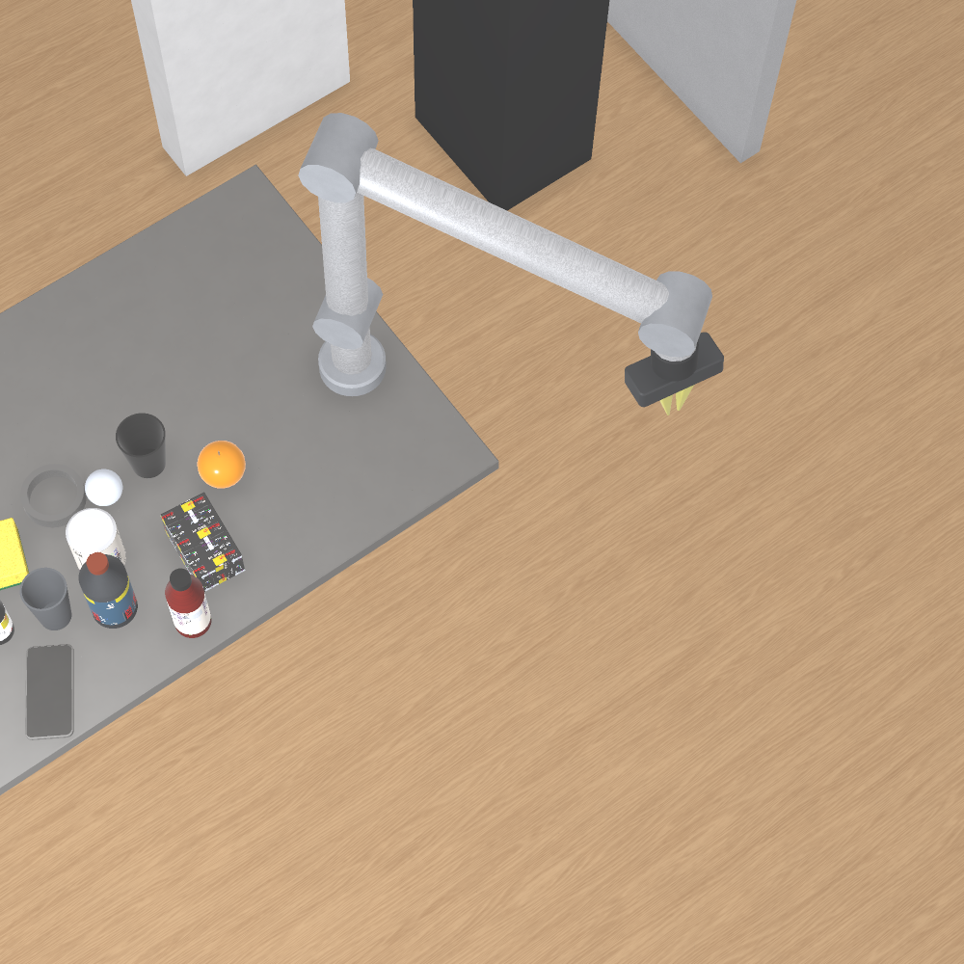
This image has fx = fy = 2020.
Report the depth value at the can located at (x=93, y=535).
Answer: Depth: 2.95 meters.
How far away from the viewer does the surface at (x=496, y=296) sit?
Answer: 4.27 meters, roughly.
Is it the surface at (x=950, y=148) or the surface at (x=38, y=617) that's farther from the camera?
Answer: The surface at (x=950, y=148) lies farther out.
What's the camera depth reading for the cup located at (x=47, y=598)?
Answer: It's about 3.01 meters away.
